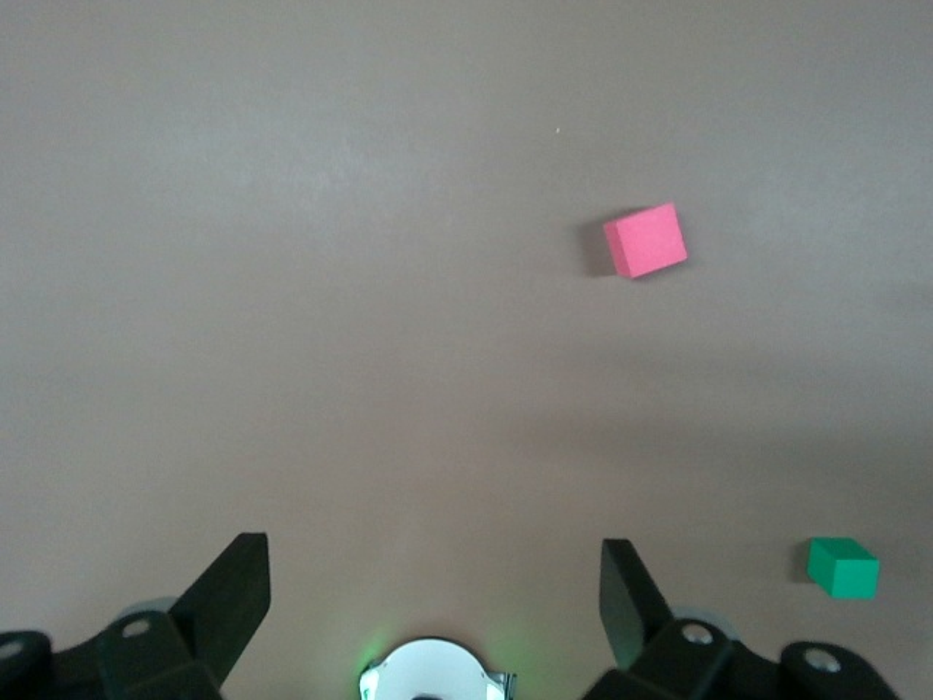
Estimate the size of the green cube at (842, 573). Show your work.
True size ~ 6.9 cm
Endpoints: (841, 597), (844, 539)
Apparent size = sqrt((844 - 841)**2 + (597 - 539)**2) = 58 px
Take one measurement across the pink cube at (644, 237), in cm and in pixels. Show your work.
True size ~ 6.2 cm
Endpoints: (637, 212), (655, 270)
Apparent size = sqrt((655 - 637)**2 + (270 - 212)**2) = 61 px
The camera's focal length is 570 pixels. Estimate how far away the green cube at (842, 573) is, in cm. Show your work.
Depth = focal length * true size / apparent size = 570 * 6.9 / 58 = 67.8 cm
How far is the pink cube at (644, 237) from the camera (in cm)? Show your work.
Depth = focal length * true size / apparent size = 570 * 6.2 / 61 = 57.9 cm
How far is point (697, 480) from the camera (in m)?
0.679
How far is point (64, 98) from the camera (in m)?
0.609
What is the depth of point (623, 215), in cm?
62.0
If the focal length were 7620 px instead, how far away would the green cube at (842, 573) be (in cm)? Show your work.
Depth = focal length * true size / apparent size = 7620 * 6.9 / 58 = 906.5 cm
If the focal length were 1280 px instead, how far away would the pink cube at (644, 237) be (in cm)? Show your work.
Depth = focal length * true size / apparent size = 1280 * 6.2 / 61 = 130.1 cm
